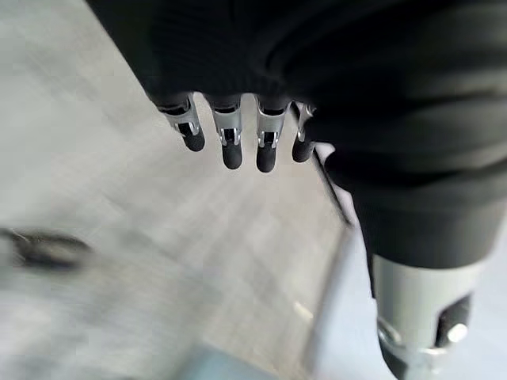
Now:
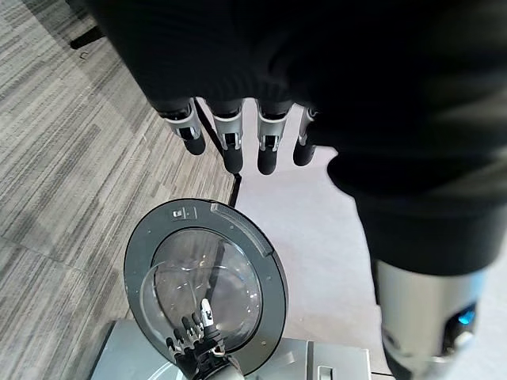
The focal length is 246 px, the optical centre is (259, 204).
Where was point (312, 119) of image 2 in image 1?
on the gripper
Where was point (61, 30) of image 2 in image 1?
hidden
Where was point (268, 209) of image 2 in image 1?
hidden
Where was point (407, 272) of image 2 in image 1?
on the gripper
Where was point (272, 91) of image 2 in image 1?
on the gripper
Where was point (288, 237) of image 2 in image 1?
hidden
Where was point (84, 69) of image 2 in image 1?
hidden
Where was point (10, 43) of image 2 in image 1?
hidden
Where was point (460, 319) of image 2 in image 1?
on the gripper
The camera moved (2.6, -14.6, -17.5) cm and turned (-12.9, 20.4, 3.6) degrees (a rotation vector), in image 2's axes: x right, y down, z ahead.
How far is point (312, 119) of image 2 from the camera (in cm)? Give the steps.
Match in image 1: it moves with the camera, so can't triangulate
Estimated depth ≈ 7.1 cm
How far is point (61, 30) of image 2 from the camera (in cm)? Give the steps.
Match in image 1: hidden, so can't triangulate
Estimated depth ≈ 72.5 cm
